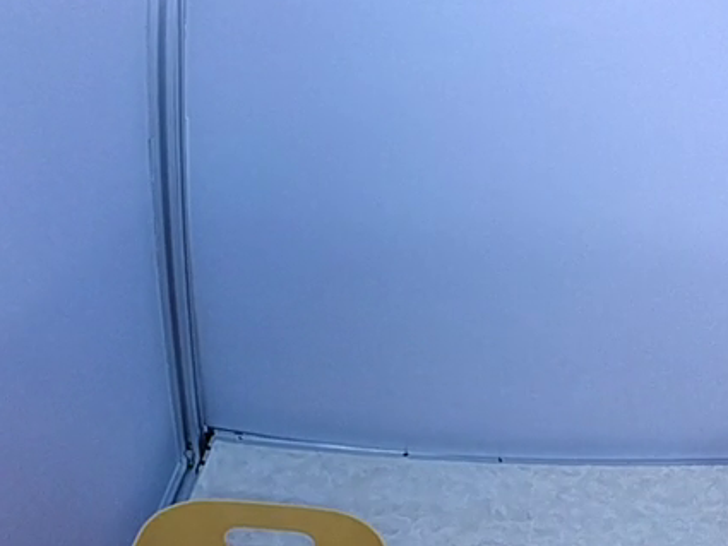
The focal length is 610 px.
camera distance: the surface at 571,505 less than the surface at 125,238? no
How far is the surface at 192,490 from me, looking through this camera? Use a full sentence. The camera sees the surface at 192,490 at a depth of 66.2 cm.
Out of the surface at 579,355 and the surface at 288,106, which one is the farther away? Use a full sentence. Comparing how far the surface at 579,355 and the surface at 288,106 are from the camera, the farther is the surface at 579,355.
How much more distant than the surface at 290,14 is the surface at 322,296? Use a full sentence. Depth-wise, the surface at 322,296 exceeds the surface at 290,14 by 11.9 cm.
